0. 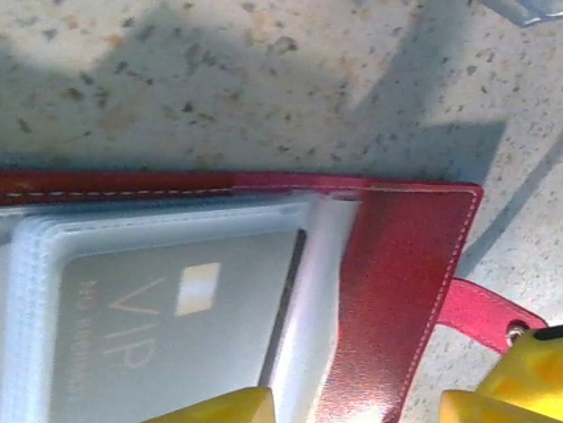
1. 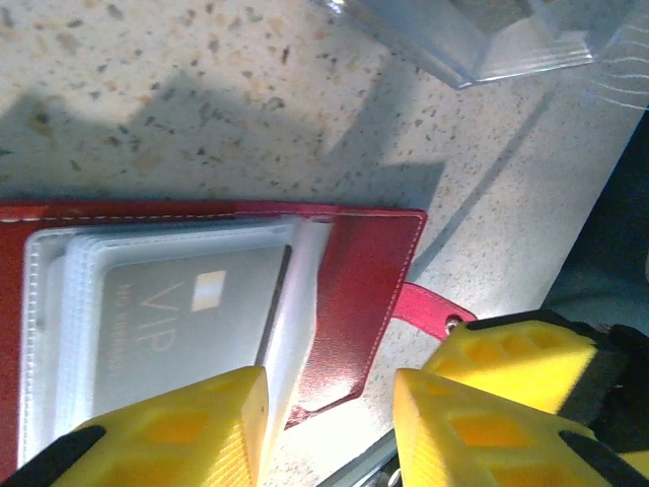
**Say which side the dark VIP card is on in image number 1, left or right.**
left

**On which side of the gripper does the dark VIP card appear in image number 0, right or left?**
left

